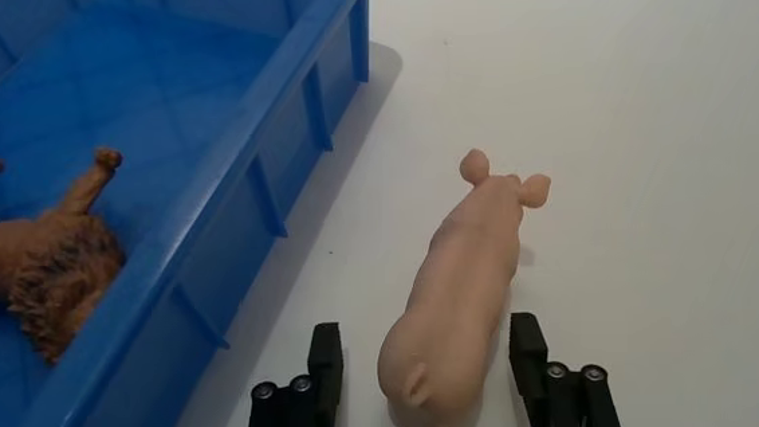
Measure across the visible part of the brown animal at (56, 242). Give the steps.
Real size: about 5.9 cm
Opposite edges: (10, 310), (118, 153)
Apparent size = sqrt((118 - 10)^2 + (310 - 153)^2) = 191 px
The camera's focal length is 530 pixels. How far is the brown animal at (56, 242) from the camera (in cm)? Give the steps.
Distance = focal length * real size / apparent size = 530 * 5.9 / 191 = 16.4 cm
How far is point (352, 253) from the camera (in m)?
0.207
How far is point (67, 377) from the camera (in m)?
0.108
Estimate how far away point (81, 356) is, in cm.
11.0
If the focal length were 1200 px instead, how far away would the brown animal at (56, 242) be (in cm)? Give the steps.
Distance = focal length * real size / apparent size = 1200 * 5.9 / 191 = 37.1 cm
